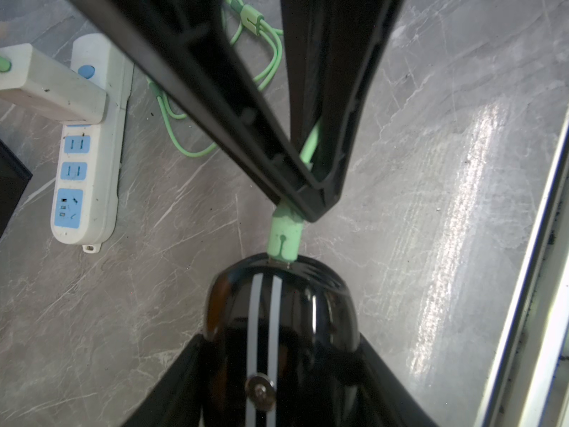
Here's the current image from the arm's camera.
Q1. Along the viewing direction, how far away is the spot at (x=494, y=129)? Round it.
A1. around 6 inches

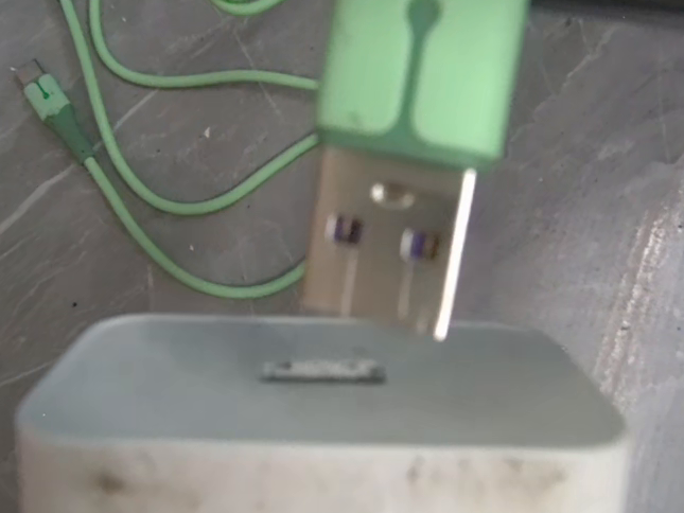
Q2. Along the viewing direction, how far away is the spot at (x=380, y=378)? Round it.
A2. around 3 inches

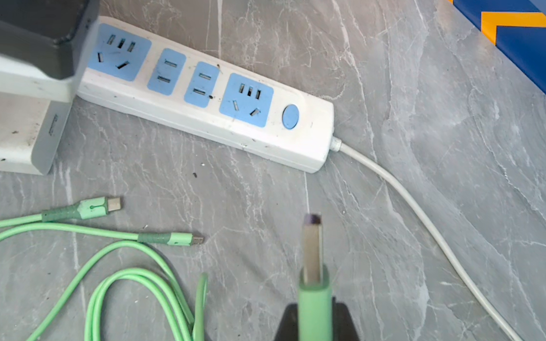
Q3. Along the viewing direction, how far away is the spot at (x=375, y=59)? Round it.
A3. around 13 inches

